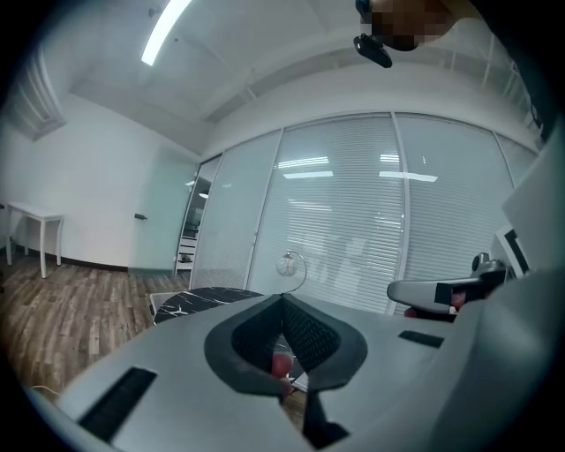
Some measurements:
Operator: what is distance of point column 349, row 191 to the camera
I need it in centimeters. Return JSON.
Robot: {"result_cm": 85.8}
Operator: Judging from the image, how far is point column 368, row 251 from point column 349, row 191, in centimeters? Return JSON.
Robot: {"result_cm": 42.5}
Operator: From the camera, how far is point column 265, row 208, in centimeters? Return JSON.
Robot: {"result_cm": 119.7}
